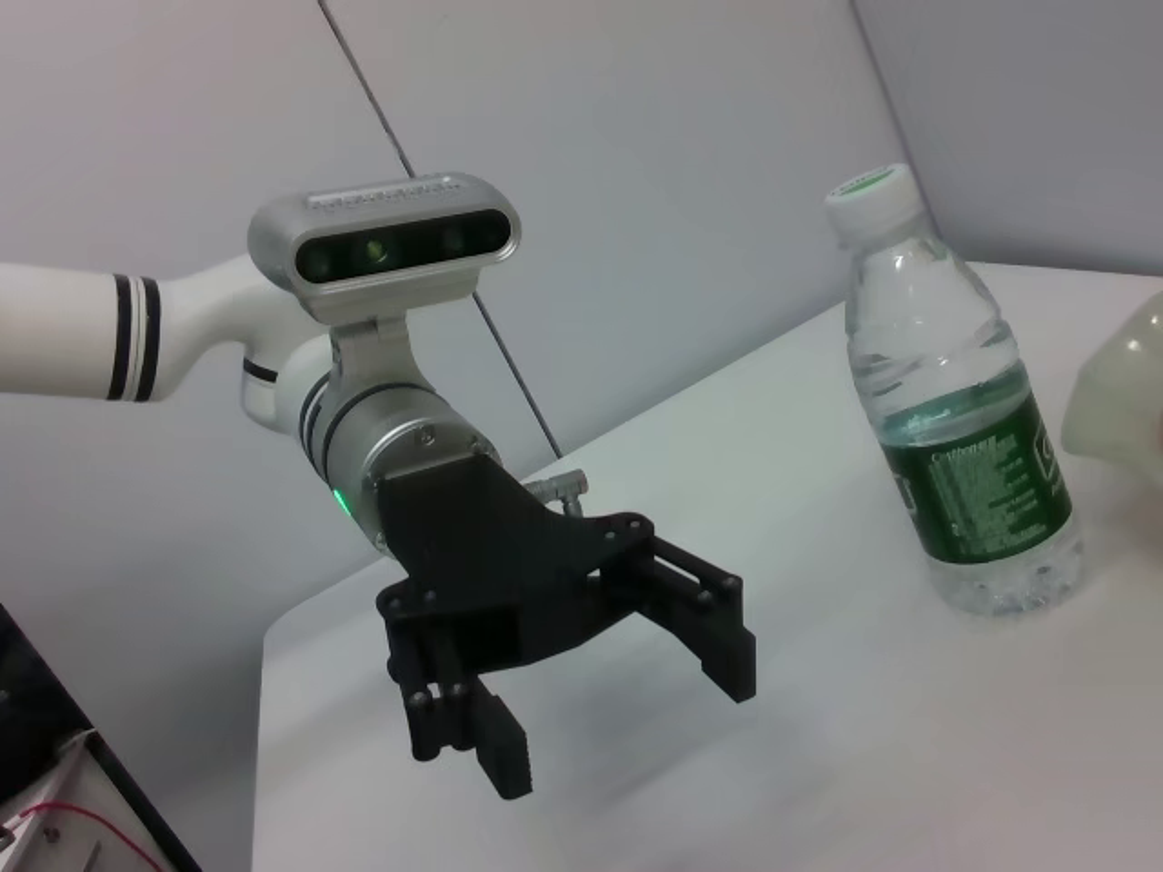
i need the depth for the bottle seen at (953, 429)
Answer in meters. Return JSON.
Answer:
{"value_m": 0.404}
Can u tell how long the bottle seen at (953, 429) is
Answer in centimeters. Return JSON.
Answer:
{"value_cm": 17.8}
